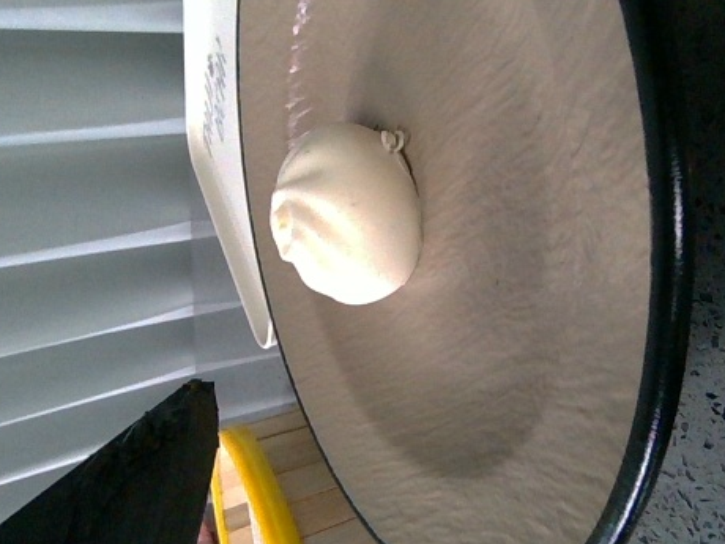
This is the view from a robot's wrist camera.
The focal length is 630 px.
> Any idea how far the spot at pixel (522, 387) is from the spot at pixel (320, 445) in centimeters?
11.1 cm
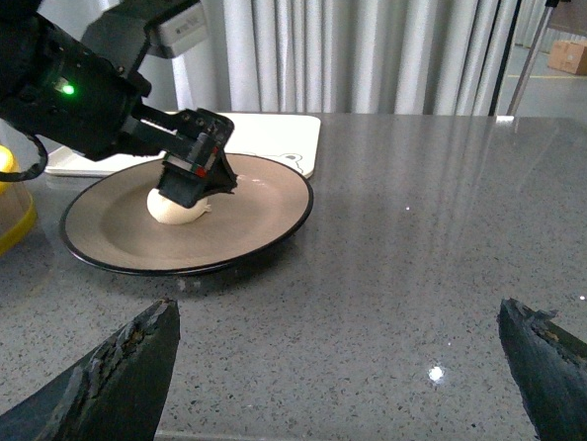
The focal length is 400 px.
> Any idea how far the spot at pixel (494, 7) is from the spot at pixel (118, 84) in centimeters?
68.2 cm
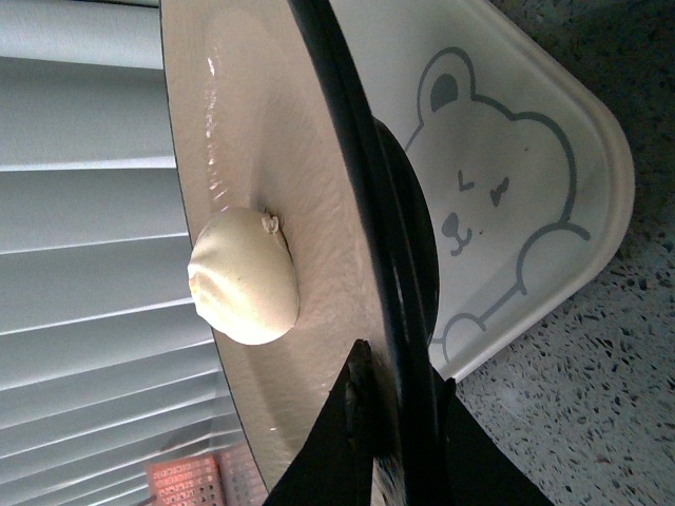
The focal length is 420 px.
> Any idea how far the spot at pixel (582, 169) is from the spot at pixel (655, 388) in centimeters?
6.0 cm
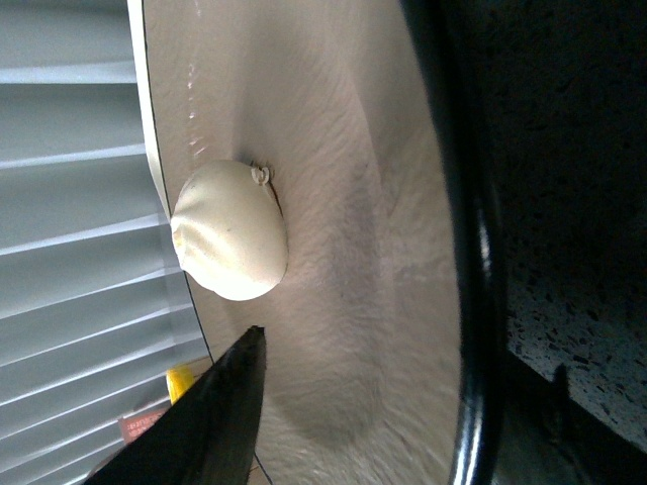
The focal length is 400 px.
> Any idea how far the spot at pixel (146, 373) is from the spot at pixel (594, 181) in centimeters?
119.0 cm
